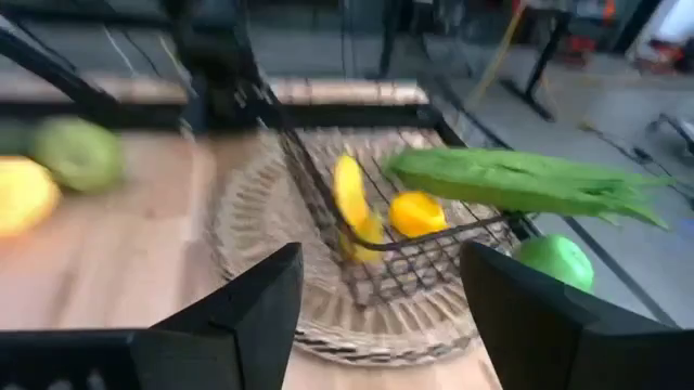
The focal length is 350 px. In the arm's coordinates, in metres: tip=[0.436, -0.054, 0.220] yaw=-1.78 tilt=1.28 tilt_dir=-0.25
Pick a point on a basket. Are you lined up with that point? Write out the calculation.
Basket: at (396, 270)
Where the gripper would land if it went straight down: below the image
Gap right in the image: about 0.065 m
Gap up in the image: about 0.179 m
Image right, in the arm's axes = (cos(yaw), sin(yaw)) = (cos(-1.78), sin(-1.78)) = (-0.208, -0.978)
Image up, in the arm's axes = (-sin(yaw), cos(yaw)) = (0.978, -0.208)
Move = gap right * image right + gap up * image up = 0.065 * (-0.208, -0.978) + 0.179 * (0.978, -0.208) = (0.162, -0.101) m
New position = tip + move = (0.436, -0.054) + (0.162, -0.101) = (0.598, -0.155) m
Distance to move = sqrt(0.162^2 + (-0.101)^2) = 0.191 m
Lined up (within 0.02 m)? 0.191 >= 0.02, so no
